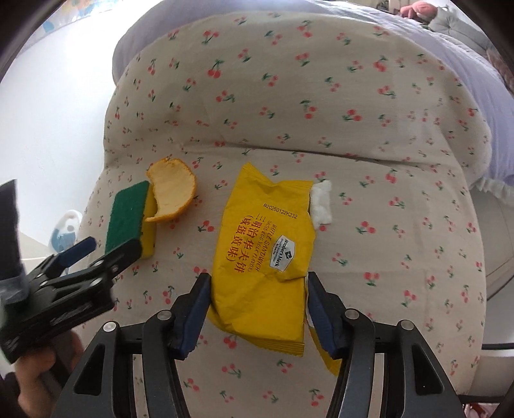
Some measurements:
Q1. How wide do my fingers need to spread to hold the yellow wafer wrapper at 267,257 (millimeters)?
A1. 57 millimeters

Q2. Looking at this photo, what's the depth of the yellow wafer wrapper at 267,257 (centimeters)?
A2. 11.3 centimeters

